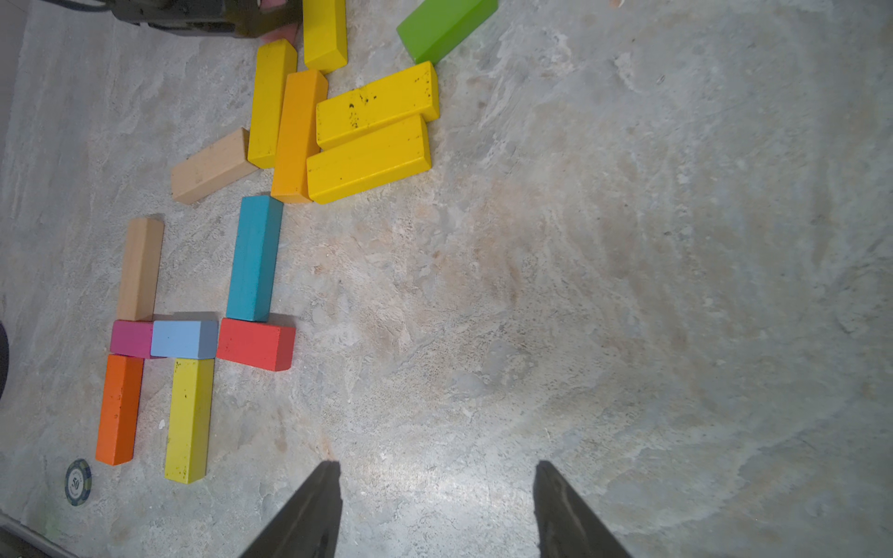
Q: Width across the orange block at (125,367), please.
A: around 3.3 cm
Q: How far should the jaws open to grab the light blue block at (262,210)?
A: around 3.3 cm
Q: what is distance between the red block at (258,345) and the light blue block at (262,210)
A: around 9.6 cm
